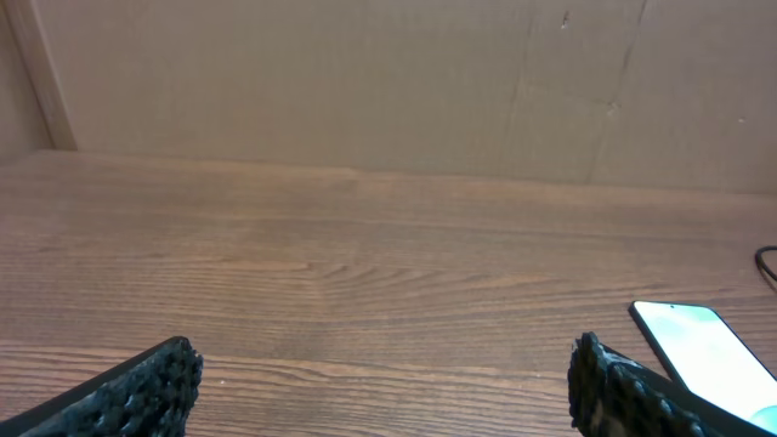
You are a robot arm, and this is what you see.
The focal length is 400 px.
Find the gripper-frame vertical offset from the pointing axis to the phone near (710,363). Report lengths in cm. 16.6 down
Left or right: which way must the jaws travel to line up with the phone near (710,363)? right
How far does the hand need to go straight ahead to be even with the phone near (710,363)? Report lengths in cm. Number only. 15.7
